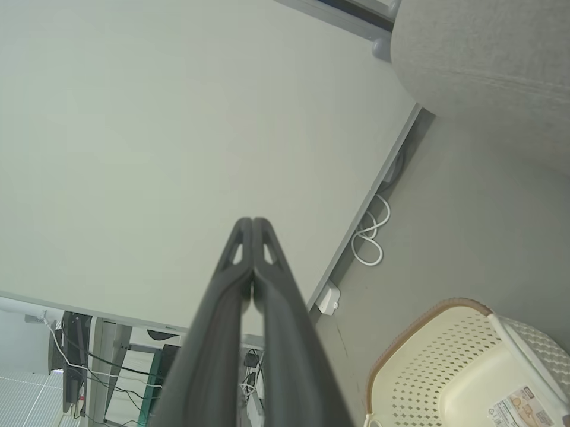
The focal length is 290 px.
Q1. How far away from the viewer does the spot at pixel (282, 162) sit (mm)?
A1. About 742 millimeters

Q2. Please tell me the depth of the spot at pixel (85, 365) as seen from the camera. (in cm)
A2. About 97.4 centimeters

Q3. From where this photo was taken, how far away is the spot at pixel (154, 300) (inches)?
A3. About 35.1 inches

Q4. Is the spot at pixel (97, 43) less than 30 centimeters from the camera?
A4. No

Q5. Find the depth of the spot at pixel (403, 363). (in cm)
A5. About 51.5 centimeters

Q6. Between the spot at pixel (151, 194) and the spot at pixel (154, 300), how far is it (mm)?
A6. About 377 millimeters

